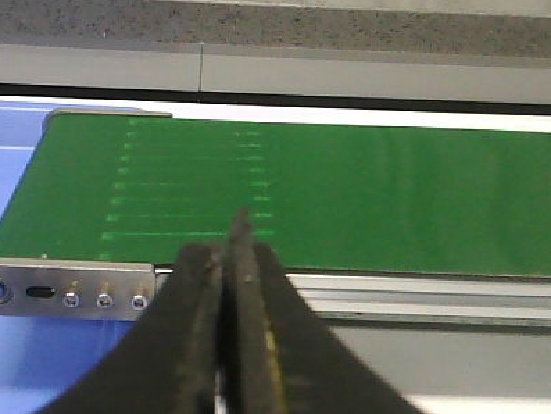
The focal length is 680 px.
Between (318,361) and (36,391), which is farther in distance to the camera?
(36,391)

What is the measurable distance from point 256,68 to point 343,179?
0.258 m

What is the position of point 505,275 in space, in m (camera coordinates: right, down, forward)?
(0.103, 0.030, 0.321)

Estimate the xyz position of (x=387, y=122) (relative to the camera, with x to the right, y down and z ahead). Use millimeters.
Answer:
(99, -74, 604)

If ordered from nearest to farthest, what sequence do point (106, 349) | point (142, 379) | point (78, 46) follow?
1. point (142, 379)
2. point (106, 349)
3. point (78, 46)

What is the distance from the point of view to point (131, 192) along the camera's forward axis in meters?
0.351

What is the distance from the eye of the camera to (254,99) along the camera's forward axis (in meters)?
0.627

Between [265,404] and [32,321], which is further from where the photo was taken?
[32,321]

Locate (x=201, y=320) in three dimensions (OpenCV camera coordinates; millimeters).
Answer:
(-10, 15, 91)

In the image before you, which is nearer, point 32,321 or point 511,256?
point 511,256

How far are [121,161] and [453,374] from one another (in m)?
0.207

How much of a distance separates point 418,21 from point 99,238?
1.264 ft

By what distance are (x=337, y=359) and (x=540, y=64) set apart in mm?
612

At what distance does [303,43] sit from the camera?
0.591 metres

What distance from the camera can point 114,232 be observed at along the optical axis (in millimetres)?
318

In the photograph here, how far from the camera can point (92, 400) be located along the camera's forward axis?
72 millimetres

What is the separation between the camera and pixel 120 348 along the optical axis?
8.3 cm

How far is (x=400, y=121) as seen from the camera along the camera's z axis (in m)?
0.609

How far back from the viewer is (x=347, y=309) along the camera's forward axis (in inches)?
12.56

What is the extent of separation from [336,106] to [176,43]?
16.3cm

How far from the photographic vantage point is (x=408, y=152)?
1.366ft

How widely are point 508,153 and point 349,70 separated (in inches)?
8.85

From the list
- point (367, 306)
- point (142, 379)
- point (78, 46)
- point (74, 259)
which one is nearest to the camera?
point (142, 379)
